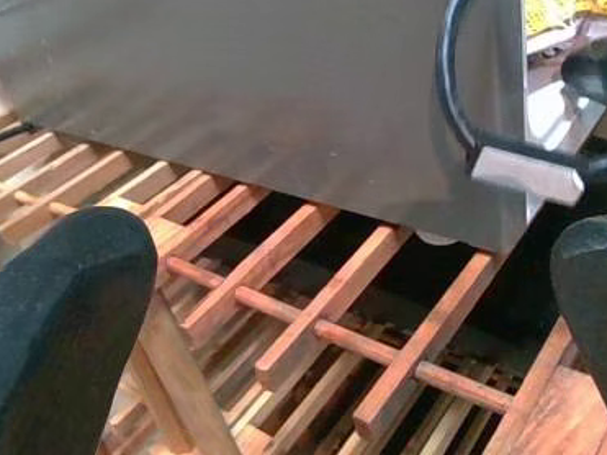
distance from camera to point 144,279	9.5 centimetres
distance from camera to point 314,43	27.3 centimetres
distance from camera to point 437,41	22.1 centimetres
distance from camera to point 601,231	9.4 centimetres
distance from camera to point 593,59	27.0 centimetres
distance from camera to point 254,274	32.0 centimetres
